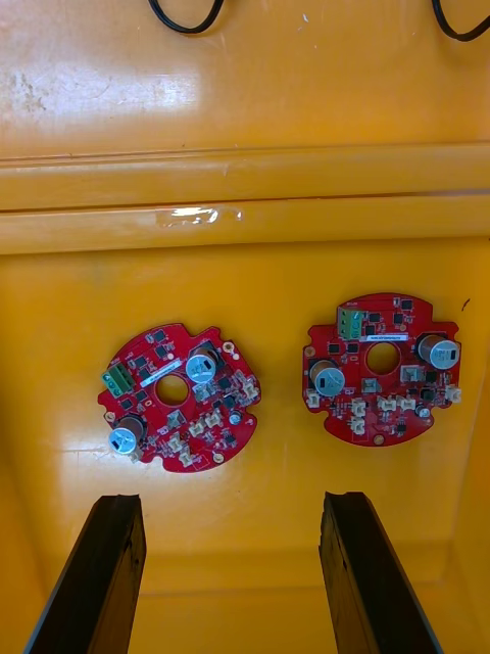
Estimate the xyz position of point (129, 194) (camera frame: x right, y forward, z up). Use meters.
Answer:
(-0.038, 0.142, 0.044)

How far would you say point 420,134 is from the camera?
195 millimetres

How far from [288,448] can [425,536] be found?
129 mm

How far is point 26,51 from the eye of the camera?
0.183 m

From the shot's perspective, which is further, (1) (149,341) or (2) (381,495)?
(2) (381,495)

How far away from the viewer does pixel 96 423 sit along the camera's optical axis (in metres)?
0.249

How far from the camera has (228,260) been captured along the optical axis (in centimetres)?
21.5

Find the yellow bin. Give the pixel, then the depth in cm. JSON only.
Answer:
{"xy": [246, 220], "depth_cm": 14.5}

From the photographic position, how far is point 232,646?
271 mm

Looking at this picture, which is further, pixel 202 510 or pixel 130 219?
pixel 202 510

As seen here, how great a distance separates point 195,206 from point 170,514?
0.721 feet

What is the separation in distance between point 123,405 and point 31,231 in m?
0.122

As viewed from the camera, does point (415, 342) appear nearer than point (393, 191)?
No

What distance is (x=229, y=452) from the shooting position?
0.782 feet

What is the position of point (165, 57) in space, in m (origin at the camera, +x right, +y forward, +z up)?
(-0.032, 0.184, 0.120)

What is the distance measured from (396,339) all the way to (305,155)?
128 millimetres

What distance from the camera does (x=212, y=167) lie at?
14.0 cm

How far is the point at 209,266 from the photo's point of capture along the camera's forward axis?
8.52 inches
